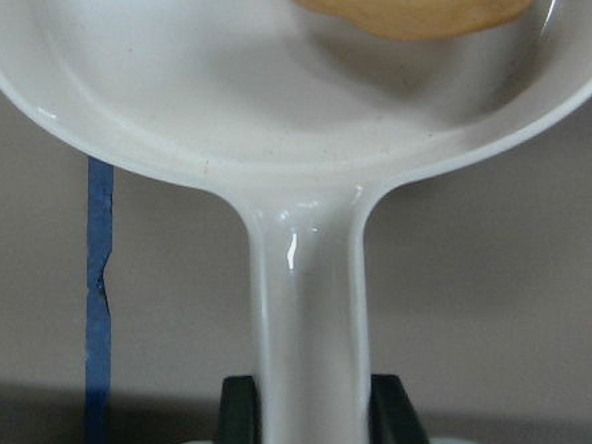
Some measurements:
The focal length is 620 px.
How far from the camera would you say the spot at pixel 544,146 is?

23.1 cm.

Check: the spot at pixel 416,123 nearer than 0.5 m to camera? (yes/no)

yes

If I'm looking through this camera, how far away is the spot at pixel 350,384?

Close to 15.1 cm.

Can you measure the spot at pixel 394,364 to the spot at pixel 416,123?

Close to 8.9 cm.

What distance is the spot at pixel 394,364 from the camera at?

That's 23.5 cm.

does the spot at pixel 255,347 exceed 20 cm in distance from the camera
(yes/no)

no

